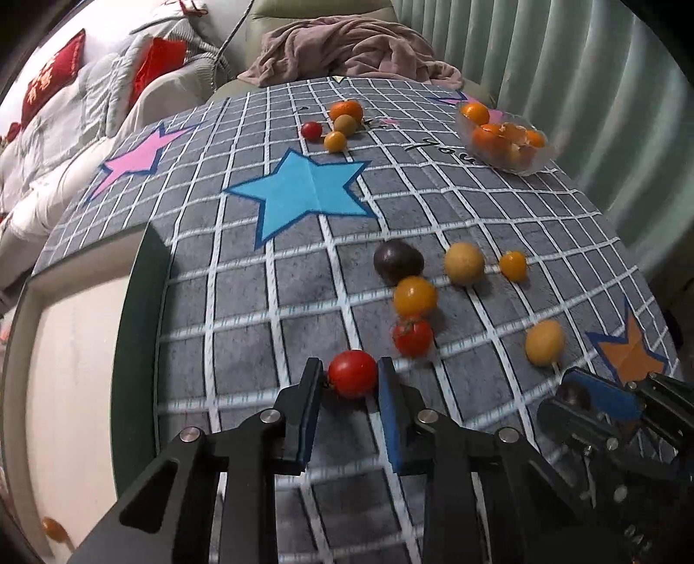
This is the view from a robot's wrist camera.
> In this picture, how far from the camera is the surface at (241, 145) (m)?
Its depth is about 0.254 m.
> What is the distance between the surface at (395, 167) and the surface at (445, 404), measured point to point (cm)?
Straight line: 20.1 cm.
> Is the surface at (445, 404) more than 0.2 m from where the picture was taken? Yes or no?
No
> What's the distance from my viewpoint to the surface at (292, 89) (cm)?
Approximately 37.5 cm.
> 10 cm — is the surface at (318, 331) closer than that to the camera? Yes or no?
No
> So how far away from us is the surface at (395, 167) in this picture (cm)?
22.4 cm from the camera.
